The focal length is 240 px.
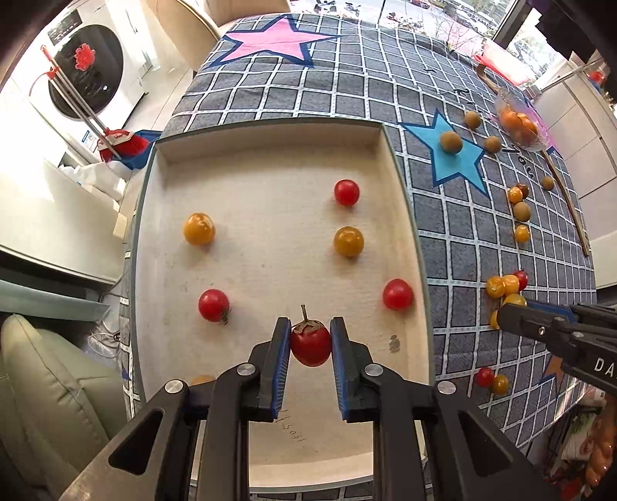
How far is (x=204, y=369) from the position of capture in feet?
0.517

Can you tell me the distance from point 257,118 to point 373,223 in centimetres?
16.4

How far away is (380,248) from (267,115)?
0.183 meters

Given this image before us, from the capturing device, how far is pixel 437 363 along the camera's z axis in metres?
0.174

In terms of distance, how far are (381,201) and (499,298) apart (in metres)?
0.165

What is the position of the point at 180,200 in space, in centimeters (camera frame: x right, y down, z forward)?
(-11.7, -5.6, 18.7)

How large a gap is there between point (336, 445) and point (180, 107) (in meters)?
0.391

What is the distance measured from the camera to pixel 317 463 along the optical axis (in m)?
0.145

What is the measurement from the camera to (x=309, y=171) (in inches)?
7.89

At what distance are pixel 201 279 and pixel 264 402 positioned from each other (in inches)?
5.19

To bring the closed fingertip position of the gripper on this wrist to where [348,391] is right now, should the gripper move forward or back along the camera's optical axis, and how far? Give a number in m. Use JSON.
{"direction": "back", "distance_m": 0.058}

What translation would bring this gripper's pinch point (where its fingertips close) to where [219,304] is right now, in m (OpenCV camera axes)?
(-0.062, -0.007, 0.021)

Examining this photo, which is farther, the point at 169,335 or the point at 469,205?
the point at 469,205

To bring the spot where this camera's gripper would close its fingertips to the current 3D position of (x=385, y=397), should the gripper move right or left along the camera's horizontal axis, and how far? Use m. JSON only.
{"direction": "right", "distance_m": 0.024}

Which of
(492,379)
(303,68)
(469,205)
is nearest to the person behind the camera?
(492,379)

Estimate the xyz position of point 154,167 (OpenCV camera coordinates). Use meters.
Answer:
(-0.139, -0.085, 0.166)

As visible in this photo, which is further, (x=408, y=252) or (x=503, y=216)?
(x=503, y=216)

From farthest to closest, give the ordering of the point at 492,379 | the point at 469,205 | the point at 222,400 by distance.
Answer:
the point at 469,205, the point at 492,379, the point at 222,400

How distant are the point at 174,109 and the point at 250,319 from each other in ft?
4.171

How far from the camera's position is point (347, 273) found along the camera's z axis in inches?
7.19

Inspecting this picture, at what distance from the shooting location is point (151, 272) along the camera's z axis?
166 mm

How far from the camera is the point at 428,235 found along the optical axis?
198 millimetres

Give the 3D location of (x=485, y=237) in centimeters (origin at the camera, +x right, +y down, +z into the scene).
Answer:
(18.6, -2.7, 20.3)

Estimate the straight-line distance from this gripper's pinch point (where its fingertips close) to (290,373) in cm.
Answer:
5.8

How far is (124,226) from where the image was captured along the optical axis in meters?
0.728

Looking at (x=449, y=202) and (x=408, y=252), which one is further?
(x=449, y=202)

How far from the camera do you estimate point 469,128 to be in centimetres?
24.2
